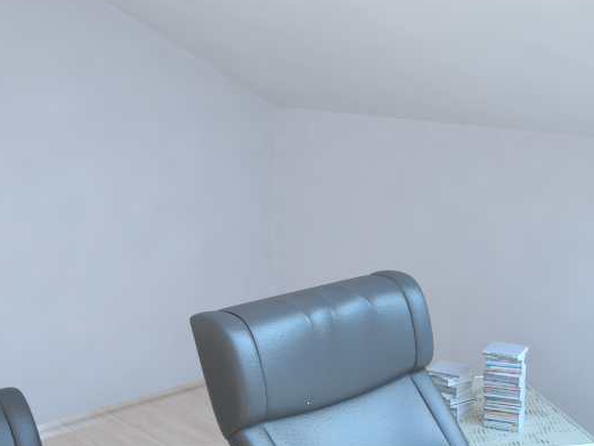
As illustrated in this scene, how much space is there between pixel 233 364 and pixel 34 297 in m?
2.52

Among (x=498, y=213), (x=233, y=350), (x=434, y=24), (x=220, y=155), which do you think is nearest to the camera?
(x=233, y=350)

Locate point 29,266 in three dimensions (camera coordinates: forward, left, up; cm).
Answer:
(473, 127, -21)

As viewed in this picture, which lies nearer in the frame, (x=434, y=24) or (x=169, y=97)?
(x=434, y=24)

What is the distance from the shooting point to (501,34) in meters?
3.46

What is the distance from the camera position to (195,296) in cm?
543

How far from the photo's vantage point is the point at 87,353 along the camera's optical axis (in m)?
5.03

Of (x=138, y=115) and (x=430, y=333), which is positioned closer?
(x=430, y=333)

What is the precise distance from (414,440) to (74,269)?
255 cm

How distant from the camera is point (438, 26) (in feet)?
11.8

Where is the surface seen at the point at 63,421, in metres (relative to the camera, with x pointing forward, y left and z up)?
(4.99, 1.17, -0.99)

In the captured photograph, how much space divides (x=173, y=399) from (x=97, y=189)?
1.23m

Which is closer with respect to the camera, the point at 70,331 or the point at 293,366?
the point at 293,366

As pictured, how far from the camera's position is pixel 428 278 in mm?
4925

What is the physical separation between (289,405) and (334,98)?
8.60 ft

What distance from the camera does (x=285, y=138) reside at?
557 centimetres

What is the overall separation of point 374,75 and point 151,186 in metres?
1.37

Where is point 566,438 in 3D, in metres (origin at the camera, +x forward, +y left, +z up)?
(3.66, -0.96, -0.77)

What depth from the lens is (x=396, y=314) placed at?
114 inches

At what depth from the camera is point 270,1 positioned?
13.0 ft

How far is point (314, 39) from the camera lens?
4.22 m

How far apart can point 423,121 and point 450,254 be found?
2.11 feet

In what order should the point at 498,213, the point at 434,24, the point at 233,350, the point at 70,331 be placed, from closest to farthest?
the point at 233,350
the point at 434,24
the point at 498,213
the point at 70,331
